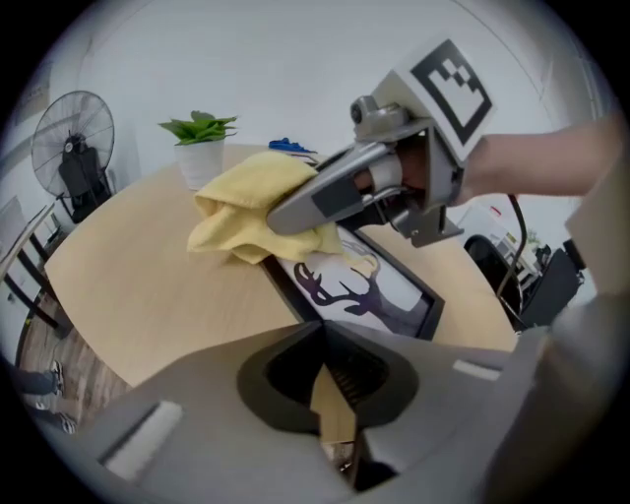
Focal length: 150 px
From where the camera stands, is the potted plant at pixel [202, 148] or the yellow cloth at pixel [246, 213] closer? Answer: The yellow cloth
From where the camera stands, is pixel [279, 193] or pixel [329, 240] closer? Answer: Pixel [279, 193]
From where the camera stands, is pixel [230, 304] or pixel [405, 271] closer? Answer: Pixel [230, 304]
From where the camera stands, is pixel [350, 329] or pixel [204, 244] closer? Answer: Pixel [350, 329]
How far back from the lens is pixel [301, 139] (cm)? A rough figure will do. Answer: 72 cm
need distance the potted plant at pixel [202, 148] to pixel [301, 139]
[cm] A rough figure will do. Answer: 69 cm
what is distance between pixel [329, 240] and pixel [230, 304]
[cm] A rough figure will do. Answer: 11 cm
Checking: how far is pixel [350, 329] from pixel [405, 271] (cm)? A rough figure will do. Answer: 15 cm
